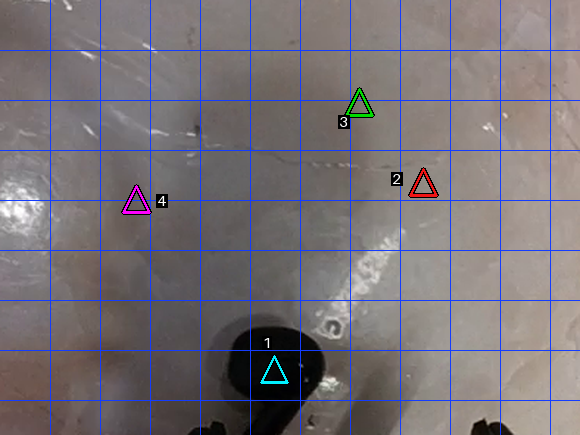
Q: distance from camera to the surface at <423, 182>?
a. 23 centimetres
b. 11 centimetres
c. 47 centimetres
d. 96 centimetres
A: b. 11 centimetres
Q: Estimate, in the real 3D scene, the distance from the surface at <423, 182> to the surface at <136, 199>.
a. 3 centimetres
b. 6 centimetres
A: b. 6 centimetres
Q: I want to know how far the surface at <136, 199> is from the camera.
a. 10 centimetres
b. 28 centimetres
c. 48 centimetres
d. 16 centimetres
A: a. 10 centimetres
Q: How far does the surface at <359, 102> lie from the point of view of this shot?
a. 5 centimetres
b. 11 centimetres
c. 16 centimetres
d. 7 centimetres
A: b. 11 centimetres
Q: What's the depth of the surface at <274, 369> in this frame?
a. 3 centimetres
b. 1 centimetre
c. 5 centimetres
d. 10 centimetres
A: d. 10 centimetres
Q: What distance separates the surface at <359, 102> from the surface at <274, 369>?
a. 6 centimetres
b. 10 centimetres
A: a. 6 centimetres
